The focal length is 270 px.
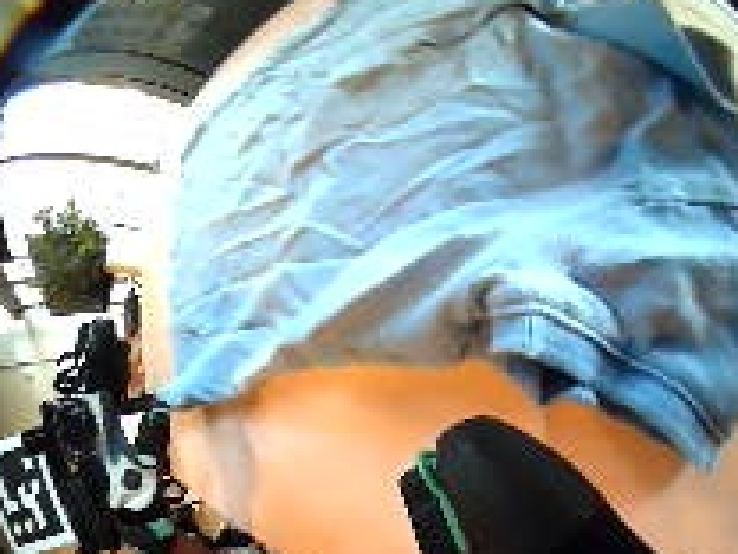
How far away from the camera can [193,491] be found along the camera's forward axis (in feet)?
0.924

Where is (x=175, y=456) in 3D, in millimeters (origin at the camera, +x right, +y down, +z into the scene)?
(-327, 271, 329)

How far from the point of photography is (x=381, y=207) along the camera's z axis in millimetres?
153

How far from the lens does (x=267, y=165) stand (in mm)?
223

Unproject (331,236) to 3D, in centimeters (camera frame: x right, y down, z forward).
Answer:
(-2.3, -2.5, 16.9)

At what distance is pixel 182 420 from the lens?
304 millimetres

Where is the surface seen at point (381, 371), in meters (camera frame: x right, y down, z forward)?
(0.006, 0.048, 0.136)

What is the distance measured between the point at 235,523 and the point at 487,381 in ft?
1.046

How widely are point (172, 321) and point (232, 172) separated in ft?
0.716

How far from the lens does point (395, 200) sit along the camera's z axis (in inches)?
5.85

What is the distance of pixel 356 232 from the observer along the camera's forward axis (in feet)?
0.523

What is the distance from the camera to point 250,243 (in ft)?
0.727

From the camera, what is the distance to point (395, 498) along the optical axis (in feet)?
0.378

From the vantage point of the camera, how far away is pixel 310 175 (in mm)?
191
